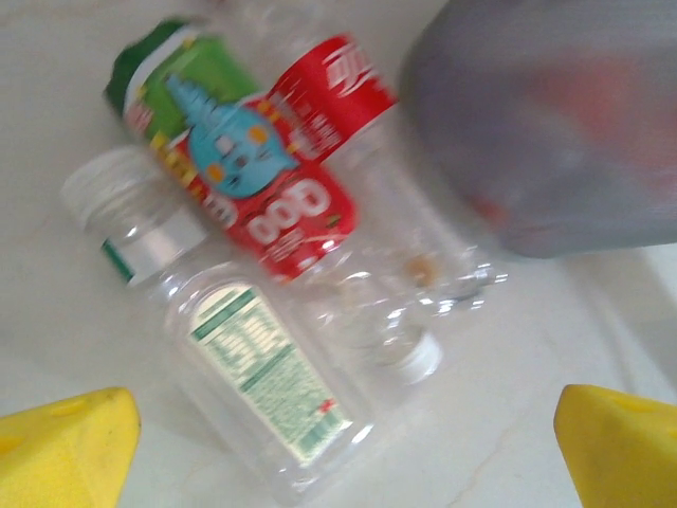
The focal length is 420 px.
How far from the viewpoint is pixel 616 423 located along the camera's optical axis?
7.5 centimetres

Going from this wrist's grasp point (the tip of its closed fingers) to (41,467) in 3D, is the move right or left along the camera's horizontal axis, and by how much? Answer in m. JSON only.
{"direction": "left", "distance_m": 0.049}

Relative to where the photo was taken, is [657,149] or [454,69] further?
[454,69]

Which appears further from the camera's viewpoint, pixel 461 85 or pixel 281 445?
pixel 461 85

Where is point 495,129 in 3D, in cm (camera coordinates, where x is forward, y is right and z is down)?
(24.1, 9.1, -7.2)

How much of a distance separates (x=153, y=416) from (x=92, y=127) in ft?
0.480

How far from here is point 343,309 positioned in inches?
9.63

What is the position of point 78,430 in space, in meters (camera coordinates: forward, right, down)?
(0.074, -0.047, 0.032)

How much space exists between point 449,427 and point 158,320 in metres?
0.187

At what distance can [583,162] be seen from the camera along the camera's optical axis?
214 mm

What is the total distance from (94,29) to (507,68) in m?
0.221

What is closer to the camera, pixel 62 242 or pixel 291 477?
pixel 291 477

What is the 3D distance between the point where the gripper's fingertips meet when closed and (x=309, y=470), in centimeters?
9.1

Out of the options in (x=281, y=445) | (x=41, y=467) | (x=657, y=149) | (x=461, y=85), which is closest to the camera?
(x=41, y=467)

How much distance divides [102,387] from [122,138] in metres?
0.124

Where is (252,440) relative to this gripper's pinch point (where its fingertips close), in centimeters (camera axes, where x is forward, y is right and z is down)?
(7.2, -3.6, 4.0)

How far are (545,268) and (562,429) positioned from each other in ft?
0.879

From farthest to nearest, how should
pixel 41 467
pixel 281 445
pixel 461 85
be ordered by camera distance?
pixel 461 85 → pixel 281 445 → pixel 41 467

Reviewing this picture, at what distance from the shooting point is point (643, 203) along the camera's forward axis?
219mm

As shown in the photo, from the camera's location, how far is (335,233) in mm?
191

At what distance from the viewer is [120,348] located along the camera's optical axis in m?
0.195

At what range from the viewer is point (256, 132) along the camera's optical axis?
0.596 ft

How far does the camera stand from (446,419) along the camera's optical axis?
0.868 feet

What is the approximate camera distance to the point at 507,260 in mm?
315

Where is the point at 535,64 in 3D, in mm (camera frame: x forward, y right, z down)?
(207, 99, -95)

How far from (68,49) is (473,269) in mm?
276

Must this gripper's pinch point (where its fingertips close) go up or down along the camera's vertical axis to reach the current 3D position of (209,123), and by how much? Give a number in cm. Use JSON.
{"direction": "up", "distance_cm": 9.0}
